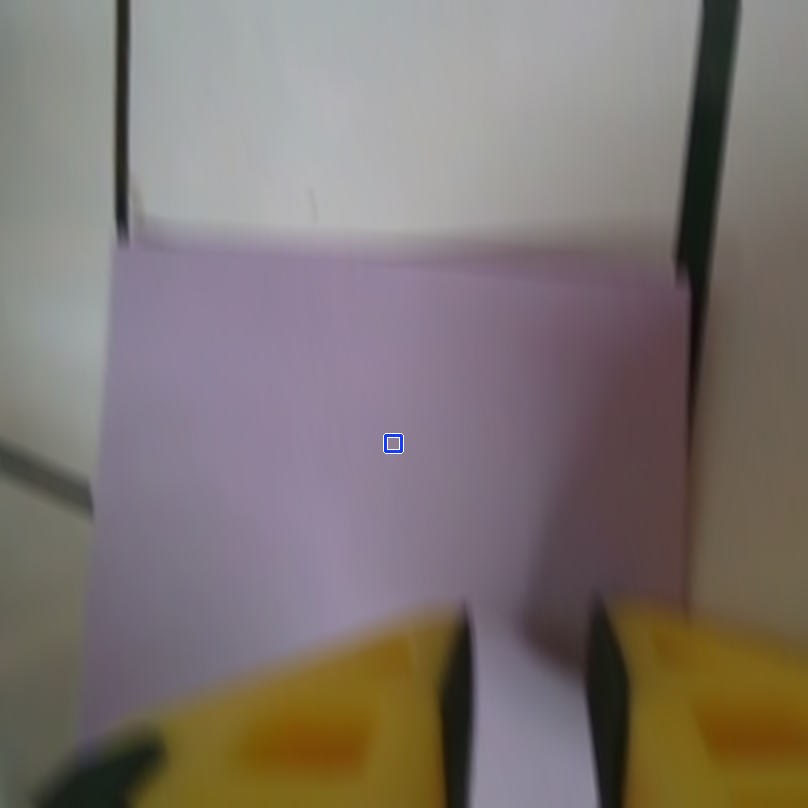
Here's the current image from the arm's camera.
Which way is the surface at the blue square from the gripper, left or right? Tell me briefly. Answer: It's left for the surface at the blue square.
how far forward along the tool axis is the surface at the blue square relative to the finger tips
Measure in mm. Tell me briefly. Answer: Around 22 mm forward.
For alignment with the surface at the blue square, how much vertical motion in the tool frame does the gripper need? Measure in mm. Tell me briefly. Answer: Looks like 14 mm up.
